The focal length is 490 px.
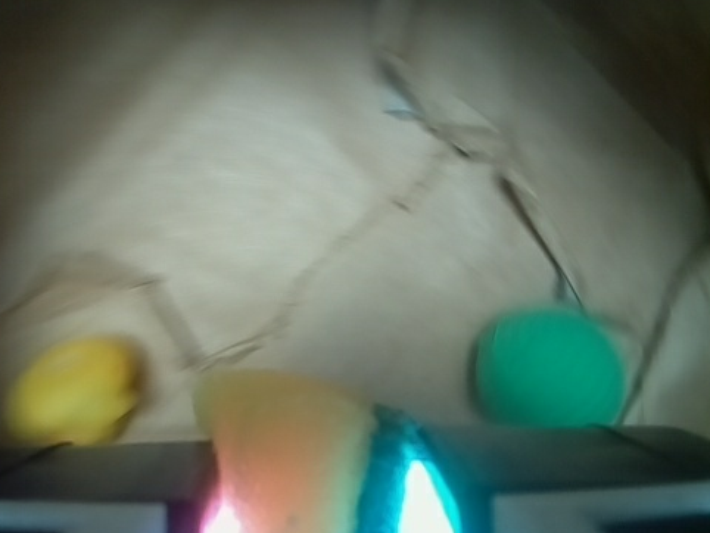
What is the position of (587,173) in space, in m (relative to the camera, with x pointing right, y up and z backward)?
(0.079, 0.032, -0.171)

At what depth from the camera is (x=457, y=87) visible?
0.546 ft

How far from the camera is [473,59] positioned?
0.550 ft

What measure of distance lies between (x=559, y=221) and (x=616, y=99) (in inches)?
1.89

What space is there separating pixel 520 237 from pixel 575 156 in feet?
0.11

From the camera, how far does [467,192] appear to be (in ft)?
0.54

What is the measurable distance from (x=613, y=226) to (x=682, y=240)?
0.03 metres

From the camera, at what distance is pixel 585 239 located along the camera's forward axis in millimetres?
169

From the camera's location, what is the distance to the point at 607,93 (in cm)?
17.3

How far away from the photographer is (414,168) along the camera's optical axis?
0.535 ft

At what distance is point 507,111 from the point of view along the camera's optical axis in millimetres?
168

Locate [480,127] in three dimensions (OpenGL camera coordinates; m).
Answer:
(0.042, 0.046, -0.166)

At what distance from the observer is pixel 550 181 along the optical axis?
16.9 cm

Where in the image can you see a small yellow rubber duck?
(75, 389)

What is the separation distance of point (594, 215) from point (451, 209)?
50mm

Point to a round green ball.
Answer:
(548, 367)

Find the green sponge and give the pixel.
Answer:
(295,499)
